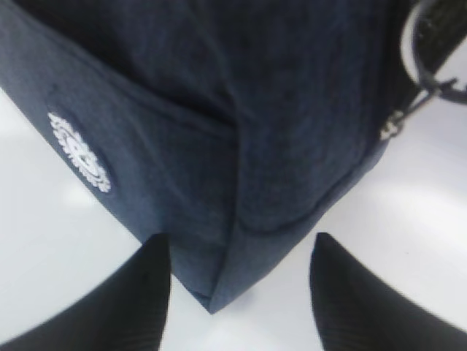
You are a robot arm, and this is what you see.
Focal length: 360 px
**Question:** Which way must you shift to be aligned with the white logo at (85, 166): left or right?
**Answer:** left

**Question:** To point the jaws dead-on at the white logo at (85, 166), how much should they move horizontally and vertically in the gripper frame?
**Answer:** left: 5.9 centimeters, up: 2.6 centimeters

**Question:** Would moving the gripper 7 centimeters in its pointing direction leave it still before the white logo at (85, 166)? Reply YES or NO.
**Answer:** NO

